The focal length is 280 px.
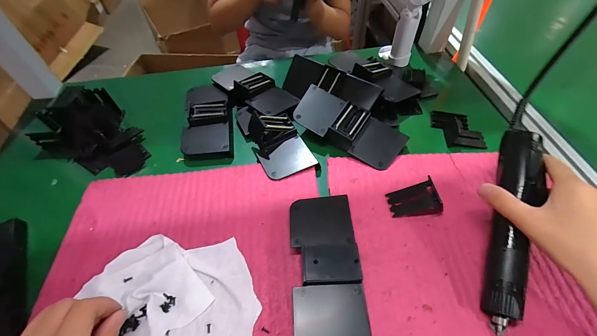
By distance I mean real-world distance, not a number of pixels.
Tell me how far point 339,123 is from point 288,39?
1.784 ft

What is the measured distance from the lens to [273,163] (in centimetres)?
39.2

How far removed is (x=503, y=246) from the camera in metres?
0.28

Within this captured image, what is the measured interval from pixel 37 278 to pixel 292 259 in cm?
29.9

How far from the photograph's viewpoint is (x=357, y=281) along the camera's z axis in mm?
275

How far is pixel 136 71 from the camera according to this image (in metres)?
1.18

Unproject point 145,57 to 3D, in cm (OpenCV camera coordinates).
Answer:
(-66.1, -47.8, 120.4)

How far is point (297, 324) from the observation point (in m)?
0.26

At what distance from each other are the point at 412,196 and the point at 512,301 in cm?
13.7

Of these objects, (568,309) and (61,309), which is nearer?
(61,309)

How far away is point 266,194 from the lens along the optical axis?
36.6 centimetres

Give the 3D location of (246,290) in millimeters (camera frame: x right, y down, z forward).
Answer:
(-54, 128, 292)

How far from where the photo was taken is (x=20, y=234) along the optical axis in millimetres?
339

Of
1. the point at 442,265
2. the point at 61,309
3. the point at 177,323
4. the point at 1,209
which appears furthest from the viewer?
the point at 1,209

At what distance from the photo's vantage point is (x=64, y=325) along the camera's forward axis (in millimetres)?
208

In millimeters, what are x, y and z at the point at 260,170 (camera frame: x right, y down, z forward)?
(-54, 3, 389)

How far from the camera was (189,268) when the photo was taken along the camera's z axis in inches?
11.87

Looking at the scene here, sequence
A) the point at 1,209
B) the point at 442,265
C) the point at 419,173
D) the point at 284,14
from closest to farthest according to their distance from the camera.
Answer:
1. the point at 442,265
2. the point at 419,173
3. the point at 1,209
4. the point at 284,14

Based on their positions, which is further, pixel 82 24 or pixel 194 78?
pixel 82 24

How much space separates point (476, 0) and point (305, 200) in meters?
0.47

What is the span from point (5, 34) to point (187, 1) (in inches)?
51.73

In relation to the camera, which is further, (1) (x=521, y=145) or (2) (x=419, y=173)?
(2) (x=419, y=173)

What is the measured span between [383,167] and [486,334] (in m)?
0.21
